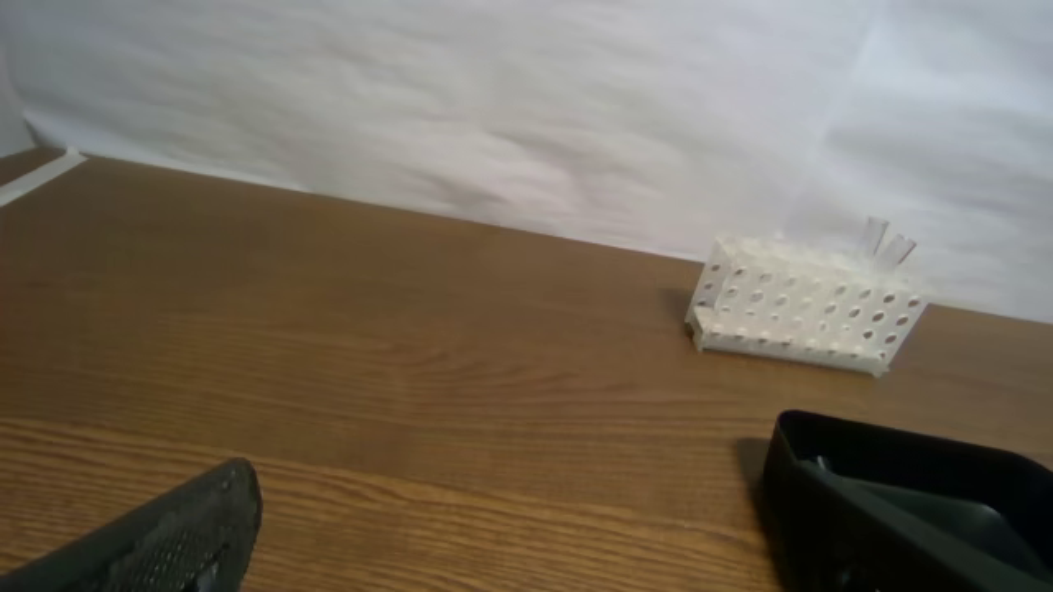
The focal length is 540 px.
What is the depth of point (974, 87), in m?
0.537
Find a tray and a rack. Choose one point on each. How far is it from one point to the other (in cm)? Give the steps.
Tray: at (922, 453), depth ≈ 34.8 cm
Rack: at (803, 303), depth ≈ 45.9 cm
Gap across the image ≈ 9.9 cm
Depth gap = 45.9 - 34.8 = 11.1 cm
Straight-line distance = √(gap across the image² + depth gap²) = √(9.9² + 11.1²) = 14.9 cm
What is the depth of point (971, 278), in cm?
63.5
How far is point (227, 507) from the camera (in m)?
0.089
